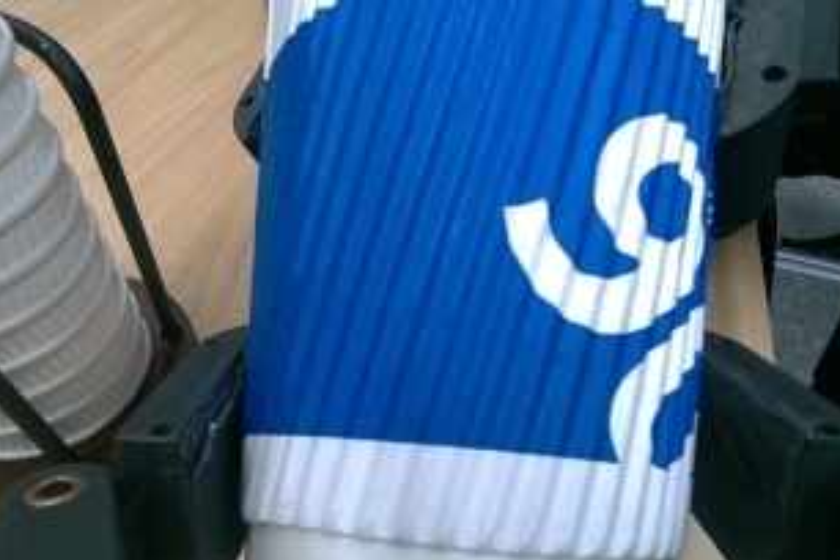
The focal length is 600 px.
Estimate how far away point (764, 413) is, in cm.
7.1
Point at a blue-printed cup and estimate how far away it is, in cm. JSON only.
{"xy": [490, 127], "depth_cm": 5.9}
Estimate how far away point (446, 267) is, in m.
0.061
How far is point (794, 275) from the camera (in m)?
1.144
